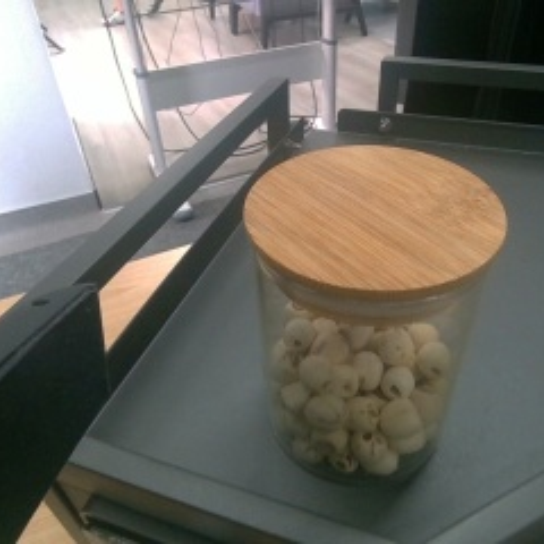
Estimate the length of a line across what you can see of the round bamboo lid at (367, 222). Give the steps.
True size ~ 5.9 cm
Edges: (245, 222), (504, 222)
Size in the image = 504 - 245 = 259 px
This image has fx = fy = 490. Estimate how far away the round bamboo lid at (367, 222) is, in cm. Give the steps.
Depth = focal length * true size / size in the image = 490 * 5.9 / 259 = 11.2 cm
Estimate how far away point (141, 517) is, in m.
0.132
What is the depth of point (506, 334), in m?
0.188
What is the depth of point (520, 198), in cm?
26.2
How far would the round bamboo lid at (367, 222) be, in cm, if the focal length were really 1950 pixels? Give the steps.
Depth = focal length * true size / size in the image = 1950 * 5.9 / 259 = 44.4 cm
